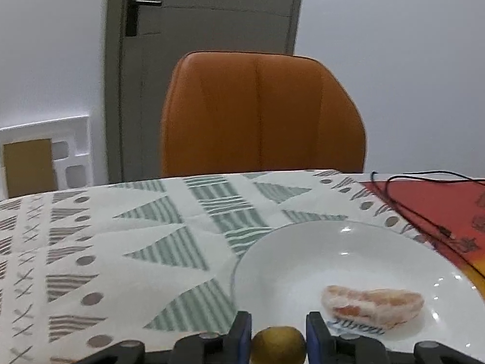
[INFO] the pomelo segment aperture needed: 30 mm.
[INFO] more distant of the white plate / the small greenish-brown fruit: The white plate.
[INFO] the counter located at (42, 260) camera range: 282 mm.
